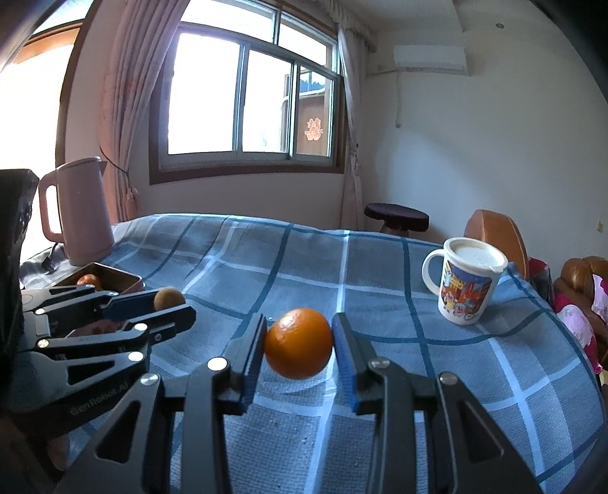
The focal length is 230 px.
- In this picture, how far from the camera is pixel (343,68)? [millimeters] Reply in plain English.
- The camera sees pixel (343,68) at a depth of 1698 millimeters.
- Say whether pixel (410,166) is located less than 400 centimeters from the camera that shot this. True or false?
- True.
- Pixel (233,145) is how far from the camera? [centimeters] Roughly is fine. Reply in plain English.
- Pixel (233,145) sits 141 centimeters from the camera.
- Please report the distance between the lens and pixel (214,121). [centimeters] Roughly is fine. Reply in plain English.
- From the lens, pixel (214,121) is about 126 centimeters away.
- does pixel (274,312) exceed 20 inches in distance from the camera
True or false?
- False.
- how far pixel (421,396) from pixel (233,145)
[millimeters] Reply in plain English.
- The straight-line distance between pixel (421,396) and pixel (233,145) is 1654 millimeters.
